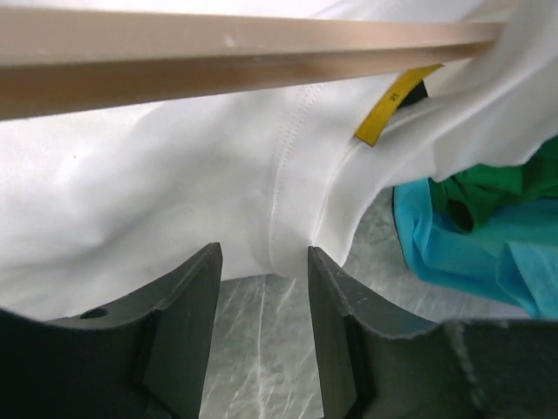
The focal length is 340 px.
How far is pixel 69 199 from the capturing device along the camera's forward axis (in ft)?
0.56

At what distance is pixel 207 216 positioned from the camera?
204mm

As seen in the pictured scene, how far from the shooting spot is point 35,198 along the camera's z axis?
162mm

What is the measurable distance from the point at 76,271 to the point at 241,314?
126 mm

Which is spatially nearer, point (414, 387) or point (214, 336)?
point (414, 387)

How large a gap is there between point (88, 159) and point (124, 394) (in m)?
0.14

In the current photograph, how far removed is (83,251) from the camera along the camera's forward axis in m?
0.18

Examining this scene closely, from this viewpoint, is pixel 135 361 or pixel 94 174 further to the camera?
pixel 94 174

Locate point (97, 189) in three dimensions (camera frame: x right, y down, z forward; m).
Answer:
(-0.093, -0.011, 0.175)

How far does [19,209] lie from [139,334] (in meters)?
0.14

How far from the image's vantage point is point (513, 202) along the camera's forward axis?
43.3cm

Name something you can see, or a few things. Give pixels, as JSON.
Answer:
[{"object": "hanger bar", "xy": [219, 57]}, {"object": "shirt", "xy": [175, 193]}]

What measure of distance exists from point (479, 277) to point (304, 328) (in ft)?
0.61

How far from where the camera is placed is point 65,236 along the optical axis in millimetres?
173

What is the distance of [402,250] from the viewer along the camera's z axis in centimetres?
40.8

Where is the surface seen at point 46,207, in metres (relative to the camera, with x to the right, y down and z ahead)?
(-0.113, -0.002, 0.165)

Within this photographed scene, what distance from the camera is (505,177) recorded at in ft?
1.34

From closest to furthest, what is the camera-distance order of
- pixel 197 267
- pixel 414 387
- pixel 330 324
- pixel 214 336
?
pixel 414 387 < pixel 330 324 < pixel 197 267 < pixel 214 336
